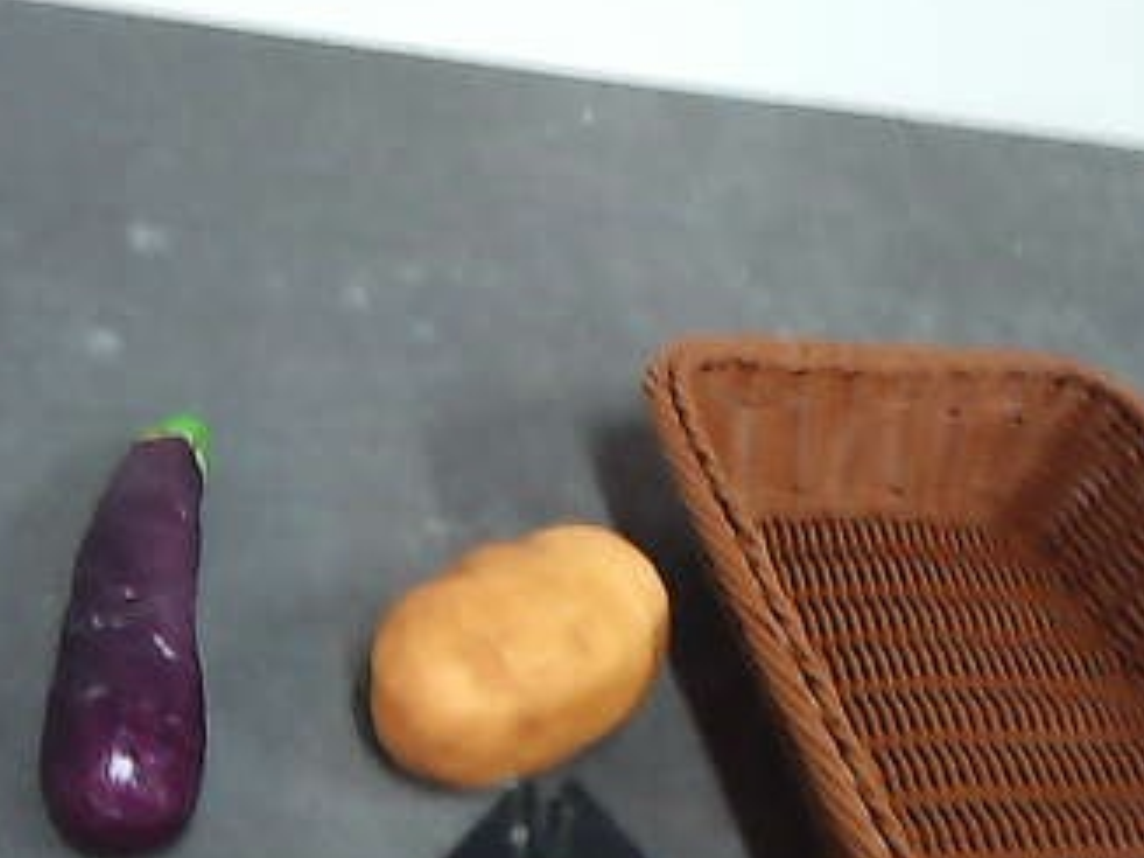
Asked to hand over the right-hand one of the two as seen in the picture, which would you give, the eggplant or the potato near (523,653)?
the potato
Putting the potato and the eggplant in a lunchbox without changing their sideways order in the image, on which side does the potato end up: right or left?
right
